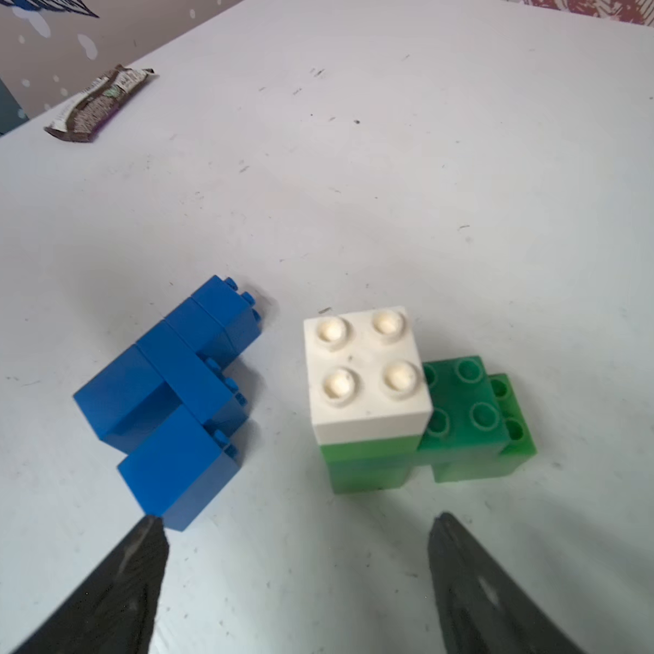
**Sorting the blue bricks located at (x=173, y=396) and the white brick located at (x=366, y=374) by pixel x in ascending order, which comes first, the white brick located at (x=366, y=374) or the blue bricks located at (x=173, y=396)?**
The blue bricks

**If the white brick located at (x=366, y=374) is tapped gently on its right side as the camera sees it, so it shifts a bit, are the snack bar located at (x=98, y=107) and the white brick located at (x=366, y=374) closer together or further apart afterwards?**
Closer together

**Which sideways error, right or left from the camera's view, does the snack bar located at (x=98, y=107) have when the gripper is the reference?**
Left

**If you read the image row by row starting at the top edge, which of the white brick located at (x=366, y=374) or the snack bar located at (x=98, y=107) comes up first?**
The snack bar

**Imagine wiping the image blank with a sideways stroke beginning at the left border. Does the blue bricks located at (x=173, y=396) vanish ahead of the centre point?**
Yes

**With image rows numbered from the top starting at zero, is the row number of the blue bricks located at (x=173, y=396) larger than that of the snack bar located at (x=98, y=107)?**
Yes

